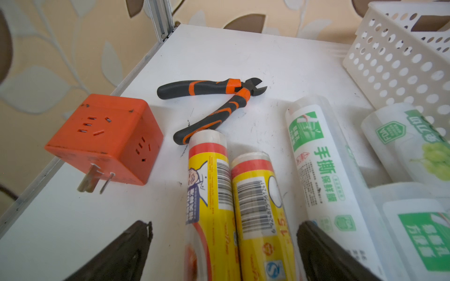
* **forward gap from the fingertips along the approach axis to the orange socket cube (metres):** 0.046
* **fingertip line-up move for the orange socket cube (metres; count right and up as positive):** -0.093, +0.032
